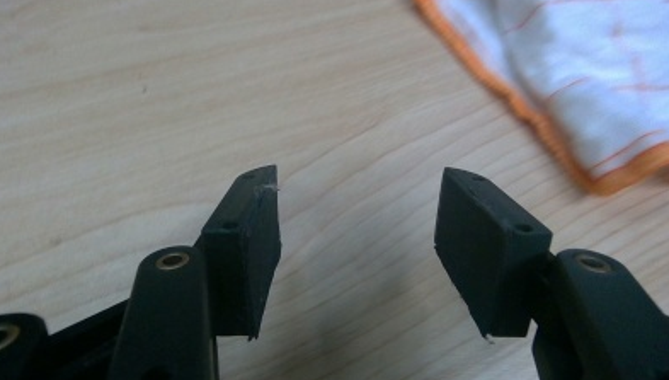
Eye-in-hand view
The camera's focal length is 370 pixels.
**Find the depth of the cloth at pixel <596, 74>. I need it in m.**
0.150m

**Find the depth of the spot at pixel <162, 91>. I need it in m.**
0.156m

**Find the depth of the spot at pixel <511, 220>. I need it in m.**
0.075m

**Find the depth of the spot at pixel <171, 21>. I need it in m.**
0.177m

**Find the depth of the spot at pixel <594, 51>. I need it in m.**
0.153m

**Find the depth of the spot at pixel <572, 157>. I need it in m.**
0.140m

